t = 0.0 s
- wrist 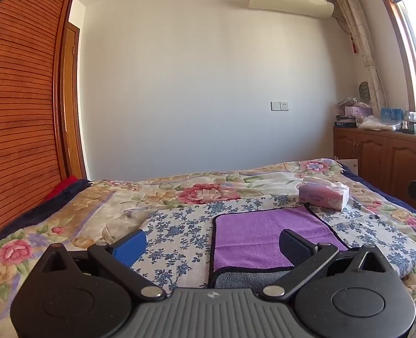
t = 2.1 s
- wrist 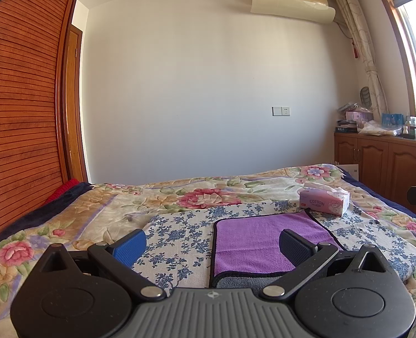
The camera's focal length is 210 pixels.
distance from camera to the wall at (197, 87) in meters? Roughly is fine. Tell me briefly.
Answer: 1.8 meters or so.
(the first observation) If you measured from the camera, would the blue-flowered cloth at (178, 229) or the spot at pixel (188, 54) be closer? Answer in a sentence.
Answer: The blue-flowered cloth at (178, 229) is closest.
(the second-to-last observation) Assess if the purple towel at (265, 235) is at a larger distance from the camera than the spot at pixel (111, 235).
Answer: No
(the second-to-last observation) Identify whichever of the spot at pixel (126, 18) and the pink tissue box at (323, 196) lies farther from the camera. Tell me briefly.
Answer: the spot at pixel (126, 18)
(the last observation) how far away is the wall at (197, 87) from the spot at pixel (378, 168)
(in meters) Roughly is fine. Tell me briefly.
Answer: About 1.7 meters apart.
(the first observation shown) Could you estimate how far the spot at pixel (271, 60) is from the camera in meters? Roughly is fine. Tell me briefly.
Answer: About 1.7 meters.
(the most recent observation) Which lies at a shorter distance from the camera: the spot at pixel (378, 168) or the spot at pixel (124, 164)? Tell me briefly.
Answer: Closer: the spot at pixel (378, 168)
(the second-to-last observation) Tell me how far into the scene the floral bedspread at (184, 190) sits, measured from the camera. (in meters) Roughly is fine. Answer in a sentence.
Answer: That's 0.9 meters.
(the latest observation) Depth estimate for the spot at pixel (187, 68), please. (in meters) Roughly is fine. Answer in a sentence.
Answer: The camera is 1.7 meters from the spot at pixel (187, 68).
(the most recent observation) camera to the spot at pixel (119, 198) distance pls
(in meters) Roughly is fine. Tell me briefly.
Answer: Looks like 0.9 meters.
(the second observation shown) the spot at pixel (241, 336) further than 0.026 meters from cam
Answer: Yes
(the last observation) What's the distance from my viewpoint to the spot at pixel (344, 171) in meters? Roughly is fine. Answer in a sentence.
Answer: I'd estimate 1.0 meters.
